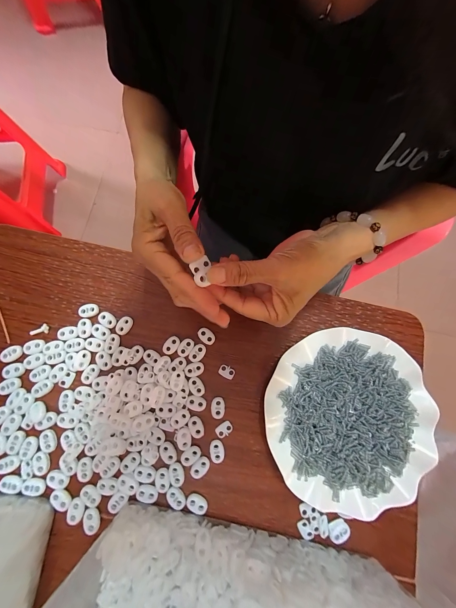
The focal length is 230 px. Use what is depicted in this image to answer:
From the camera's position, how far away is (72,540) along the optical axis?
0.23 m

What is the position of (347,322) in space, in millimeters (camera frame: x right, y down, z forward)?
(153, 24, 298)

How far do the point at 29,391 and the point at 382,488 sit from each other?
0.39 m

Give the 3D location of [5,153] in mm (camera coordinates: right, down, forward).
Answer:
(-926, -626, 966)

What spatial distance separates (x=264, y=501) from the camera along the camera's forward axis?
256 millimetres

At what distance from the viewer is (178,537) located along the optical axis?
0.734ft

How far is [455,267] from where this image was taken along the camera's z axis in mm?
1477

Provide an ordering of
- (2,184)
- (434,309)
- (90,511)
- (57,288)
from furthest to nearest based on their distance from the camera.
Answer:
(434,309)
(2,184)
(57,288)
(90,511)

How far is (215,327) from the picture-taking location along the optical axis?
284 mm

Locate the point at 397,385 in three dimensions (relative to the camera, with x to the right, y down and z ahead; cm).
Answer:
(19.3, 9.3, 26.5)

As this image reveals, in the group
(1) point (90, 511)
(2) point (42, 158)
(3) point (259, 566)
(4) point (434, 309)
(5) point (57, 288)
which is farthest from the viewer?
(4) point (434, 309)

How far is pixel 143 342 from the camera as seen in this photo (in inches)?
10.90

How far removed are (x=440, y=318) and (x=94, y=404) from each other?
6.433 feet

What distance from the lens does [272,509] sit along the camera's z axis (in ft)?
0.83

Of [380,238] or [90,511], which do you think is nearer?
[380,238]

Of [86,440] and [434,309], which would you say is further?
[434,309]

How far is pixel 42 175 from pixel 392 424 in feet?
3.58

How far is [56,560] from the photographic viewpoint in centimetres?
22.7

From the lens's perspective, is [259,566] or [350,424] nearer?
[259,566]

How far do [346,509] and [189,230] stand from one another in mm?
315

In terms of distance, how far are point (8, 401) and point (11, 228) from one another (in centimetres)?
21.2

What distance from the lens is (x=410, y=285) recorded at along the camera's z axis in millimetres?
1698

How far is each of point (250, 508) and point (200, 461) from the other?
0.246 ft
